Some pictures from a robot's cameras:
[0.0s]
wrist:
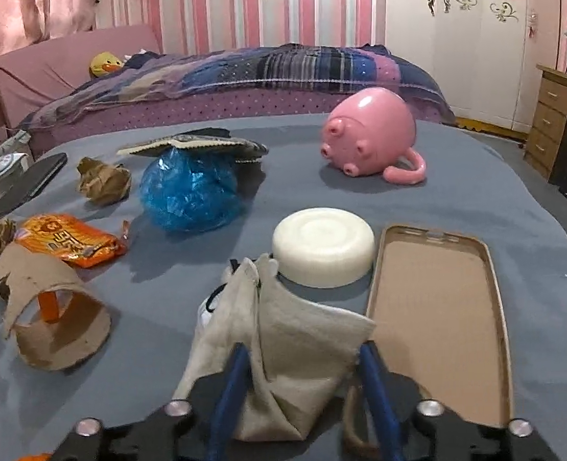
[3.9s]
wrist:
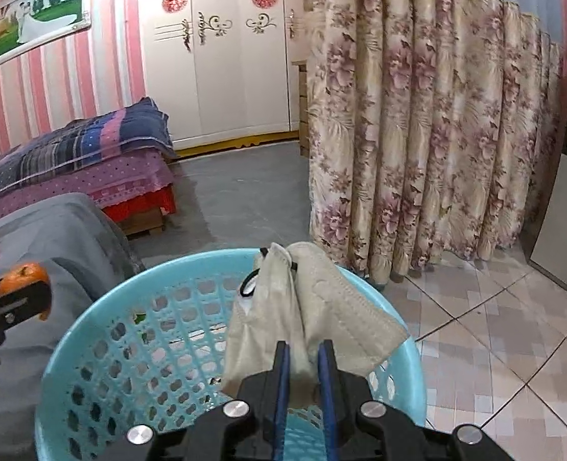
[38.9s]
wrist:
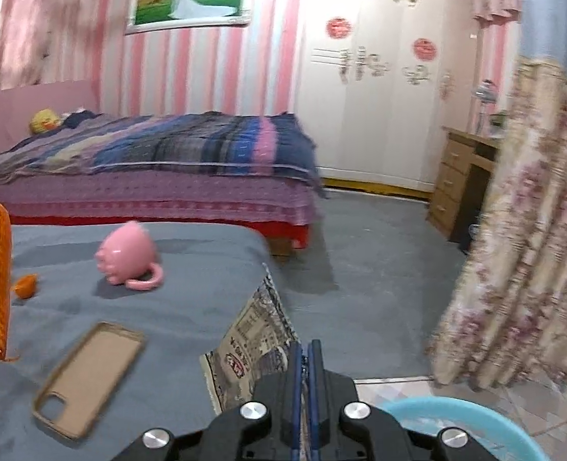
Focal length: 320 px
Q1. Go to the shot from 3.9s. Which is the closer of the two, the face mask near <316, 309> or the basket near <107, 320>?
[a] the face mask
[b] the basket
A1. a

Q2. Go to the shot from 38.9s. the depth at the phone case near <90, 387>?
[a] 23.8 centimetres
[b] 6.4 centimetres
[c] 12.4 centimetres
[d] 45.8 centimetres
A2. a

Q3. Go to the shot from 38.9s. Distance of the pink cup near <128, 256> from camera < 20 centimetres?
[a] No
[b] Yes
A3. a

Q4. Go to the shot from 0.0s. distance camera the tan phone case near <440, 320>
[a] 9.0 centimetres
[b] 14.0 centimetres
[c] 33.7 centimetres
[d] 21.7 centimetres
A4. b

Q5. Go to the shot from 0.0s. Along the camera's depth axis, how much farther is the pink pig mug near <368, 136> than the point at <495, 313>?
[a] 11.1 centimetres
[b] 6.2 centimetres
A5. a

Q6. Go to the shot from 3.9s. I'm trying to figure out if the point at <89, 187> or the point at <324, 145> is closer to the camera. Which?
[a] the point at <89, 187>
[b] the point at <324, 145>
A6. b

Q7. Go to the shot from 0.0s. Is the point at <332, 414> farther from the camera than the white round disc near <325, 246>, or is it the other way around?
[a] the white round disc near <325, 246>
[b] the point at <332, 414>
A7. a

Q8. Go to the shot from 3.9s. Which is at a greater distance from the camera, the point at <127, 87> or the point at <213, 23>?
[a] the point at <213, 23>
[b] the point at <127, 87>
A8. b

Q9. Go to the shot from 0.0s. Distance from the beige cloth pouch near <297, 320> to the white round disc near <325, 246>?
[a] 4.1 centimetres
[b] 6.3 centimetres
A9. b

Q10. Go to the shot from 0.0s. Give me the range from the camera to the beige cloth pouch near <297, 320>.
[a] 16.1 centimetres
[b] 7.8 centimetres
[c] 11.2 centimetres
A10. c

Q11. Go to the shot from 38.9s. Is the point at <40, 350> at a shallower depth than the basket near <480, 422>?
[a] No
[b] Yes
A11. a

